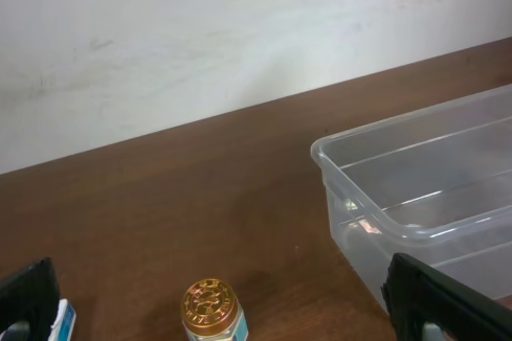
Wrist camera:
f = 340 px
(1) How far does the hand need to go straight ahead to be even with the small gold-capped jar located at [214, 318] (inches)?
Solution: 3.0 inches
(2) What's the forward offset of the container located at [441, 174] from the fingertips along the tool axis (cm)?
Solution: 22.5 centimeters
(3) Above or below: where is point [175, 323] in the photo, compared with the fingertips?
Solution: below
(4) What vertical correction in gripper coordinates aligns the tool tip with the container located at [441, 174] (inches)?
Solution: 3.8 inches down
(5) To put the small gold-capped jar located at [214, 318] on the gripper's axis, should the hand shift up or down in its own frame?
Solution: down
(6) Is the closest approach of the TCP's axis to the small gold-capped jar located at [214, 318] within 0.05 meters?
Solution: no
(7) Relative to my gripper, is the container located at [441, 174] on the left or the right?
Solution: right
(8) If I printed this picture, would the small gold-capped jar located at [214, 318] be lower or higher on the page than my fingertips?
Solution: lower
